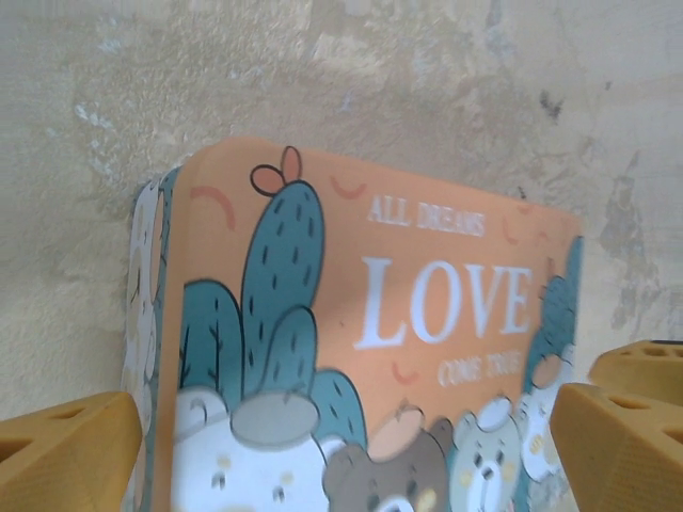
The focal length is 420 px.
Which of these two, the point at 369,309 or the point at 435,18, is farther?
the point at 435,18

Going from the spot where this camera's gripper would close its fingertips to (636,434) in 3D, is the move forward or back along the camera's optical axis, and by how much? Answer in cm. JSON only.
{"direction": "back", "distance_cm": 2.5}

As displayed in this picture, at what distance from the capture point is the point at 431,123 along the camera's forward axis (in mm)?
230

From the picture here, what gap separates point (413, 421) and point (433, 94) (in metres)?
0.18

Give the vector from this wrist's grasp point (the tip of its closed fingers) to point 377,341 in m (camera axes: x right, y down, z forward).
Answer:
(0.009, -0.011, 0.023)

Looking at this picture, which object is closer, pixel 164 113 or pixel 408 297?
pixel 408 297

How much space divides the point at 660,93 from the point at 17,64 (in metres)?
0.54

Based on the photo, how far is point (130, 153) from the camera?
0.14 m

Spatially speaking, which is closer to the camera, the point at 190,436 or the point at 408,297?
the point at 190,436

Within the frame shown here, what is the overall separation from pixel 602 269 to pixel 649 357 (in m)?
0.19

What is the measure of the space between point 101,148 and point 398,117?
13.9cm

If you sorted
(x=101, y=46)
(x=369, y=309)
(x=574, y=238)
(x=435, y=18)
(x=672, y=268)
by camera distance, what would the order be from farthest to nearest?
(x=672, y=268) > (x=435, y=18) > (x=574, y=238) > (x=101, y=46) > (x=369, y=309)

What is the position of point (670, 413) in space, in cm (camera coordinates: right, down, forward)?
(6.0, 2.8, 7.4)

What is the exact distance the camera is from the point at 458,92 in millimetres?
242

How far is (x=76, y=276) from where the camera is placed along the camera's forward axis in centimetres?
13.5

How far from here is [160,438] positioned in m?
0.09

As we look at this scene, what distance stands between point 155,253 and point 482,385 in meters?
0.12

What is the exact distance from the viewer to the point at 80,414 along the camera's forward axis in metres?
0.08

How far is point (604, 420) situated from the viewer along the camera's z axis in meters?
0.08

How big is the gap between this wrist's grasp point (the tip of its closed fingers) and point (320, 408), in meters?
0.01

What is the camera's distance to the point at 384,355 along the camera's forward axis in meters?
0.12

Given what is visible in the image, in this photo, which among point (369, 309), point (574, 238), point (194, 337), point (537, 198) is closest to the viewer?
point (194, 337)

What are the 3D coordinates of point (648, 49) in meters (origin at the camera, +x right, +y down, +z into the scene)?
(0.306, -0.203, 0.408)

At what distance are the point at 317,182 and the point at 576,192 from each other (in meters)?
0.31

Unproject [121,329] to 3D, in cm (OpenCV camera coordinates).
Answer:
(-7.5, 2.5, 14.4)

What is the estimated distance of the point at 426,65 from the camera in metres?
0.23

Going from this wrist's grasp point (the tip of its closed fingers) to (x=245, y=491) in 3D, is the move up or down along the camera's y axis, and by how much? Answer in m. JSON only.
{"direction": "down", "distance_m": 0.019}
